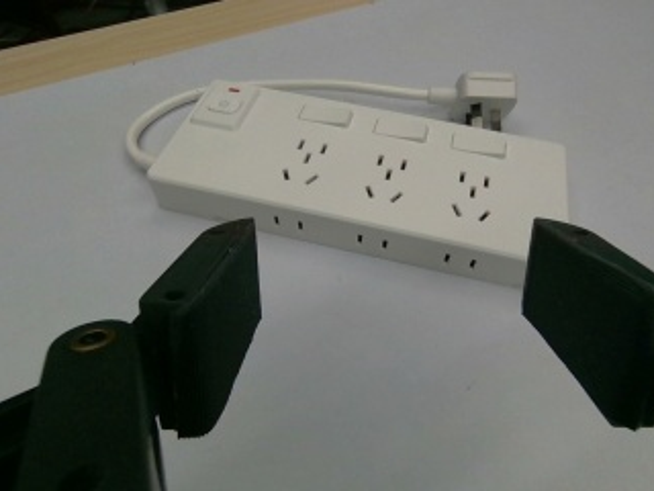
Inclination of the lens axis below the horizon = 55°
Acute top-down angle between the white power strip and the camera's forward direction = 70°
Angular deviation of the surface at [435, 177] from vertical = 90°
